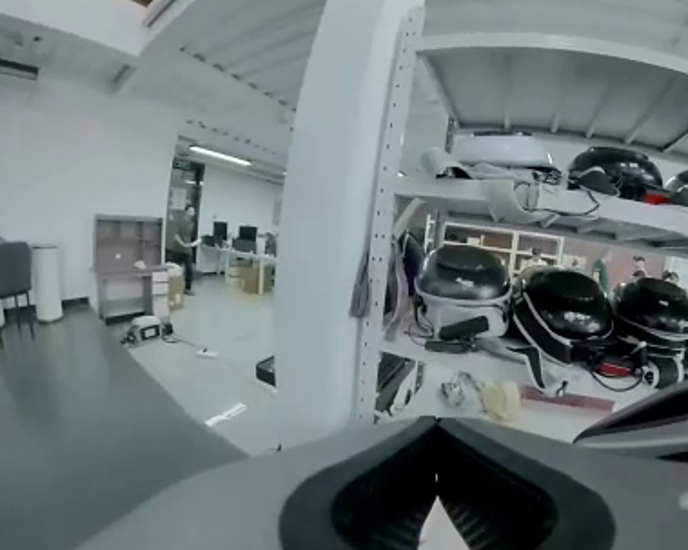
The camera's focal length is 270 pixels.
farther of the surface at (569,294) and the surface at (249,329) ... the surface at (249,329)
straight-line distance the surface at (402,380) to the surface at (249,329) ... 2.59 meters
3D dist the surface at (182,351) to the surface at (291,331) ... 2.47 meters
